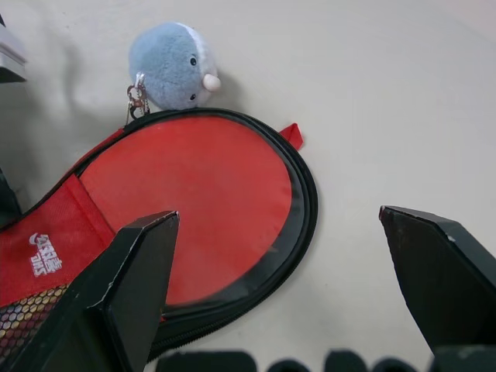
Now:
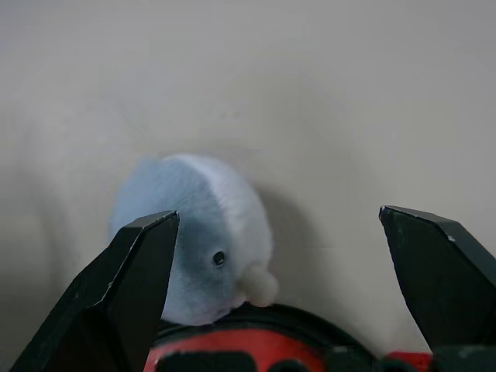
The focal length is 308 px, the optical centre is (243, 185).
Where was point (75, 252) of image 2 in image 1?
[73, 104]
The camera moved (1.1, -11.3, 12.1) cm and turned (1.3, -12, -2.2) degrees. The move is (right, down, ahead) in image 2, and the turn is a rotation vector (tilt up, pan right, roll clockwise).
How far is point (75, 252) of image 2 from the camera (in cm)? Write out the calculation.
Same point in image 1: (73, 104)
Lens distortion: small
Without the rotation = (73, 104) rotated by (-1.3, 12, 2.2) degrees = (153, 113)
Shift in y = 113 - 252 = -139 px
Pixels from centre = 113 - 185 = -72 px
Depth = (focal length × move down - pixels from centre × move ahead) / shift = (308 × (-11.3) - (-72) × 12.1) / (-139) = (-3480.4 - (-871.2)) / (-139) = -2609.2 / (-139) = 18.8 cm
